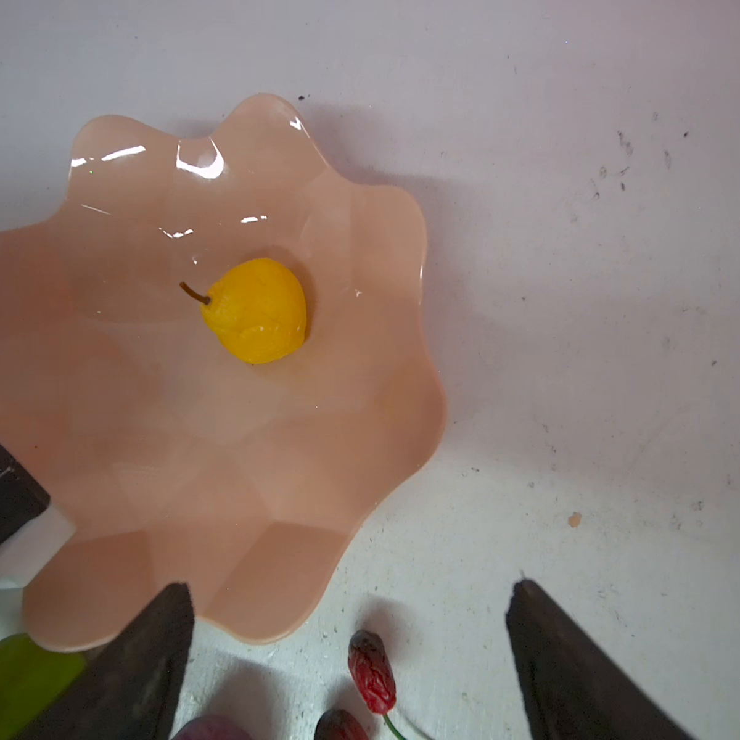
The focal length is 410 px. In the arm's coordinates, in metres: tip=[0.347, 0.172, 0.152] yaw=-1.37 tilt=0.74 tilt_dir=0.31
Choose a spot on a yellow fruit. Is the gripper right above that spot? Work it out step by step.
Yellow fruit: pixel (253, 306)
Spot straight below the gripper: (374, 538)
Gap right in the image ≈ -0.056 m
Gap up in the image ≈ 0.106 m
Image right, in the arm's axes = (cos(yaw), sin(yaw)) = (cos(-1.37), sin(-1.37)) = (0.199, -0.980)
Image up, in the arm's axes = (-sin(yaw), cos(yaw)) = (0.980, 0.199)
Move = gap right × image right + gap up × image up = -0.056 × (0.199, -0.980) + 0.106 × (0.980, 0.199) = (0.093, 0.076) m
Goal = tip + move = (0.347, 0.172) + (0.093, 0.076) = (0.440, 0.248) m
Length of the move = √(0.093² + 0.076²) = 0.120 m
Lined up (within 0.02 m)? 0.120 ≥ 0.02, so no
